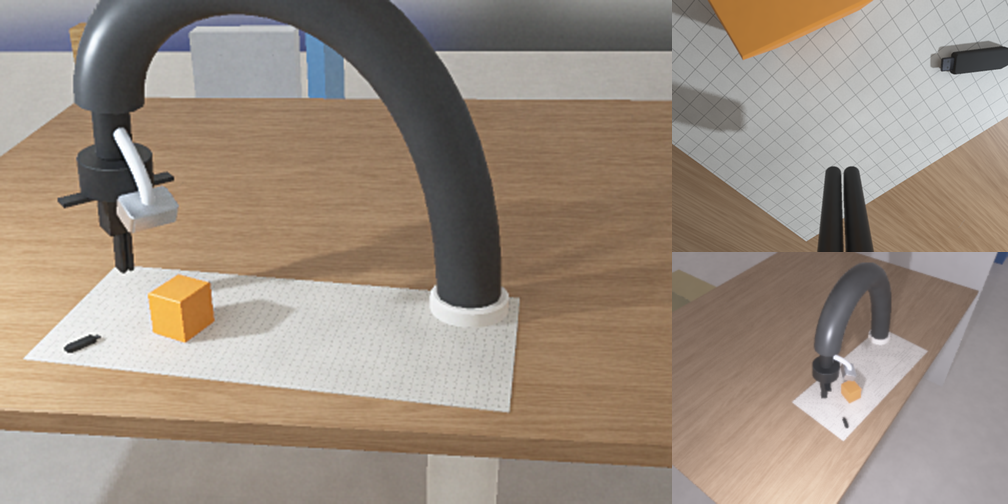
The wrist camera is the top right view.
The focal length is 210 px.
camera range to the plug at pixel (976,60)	12.5 centimetres.
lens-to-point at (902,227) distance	19.6 centimetres.
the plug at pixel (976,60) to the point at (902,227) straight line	15.3 centimetres.
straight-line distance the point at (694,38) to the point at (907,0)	12.4 centimetres.
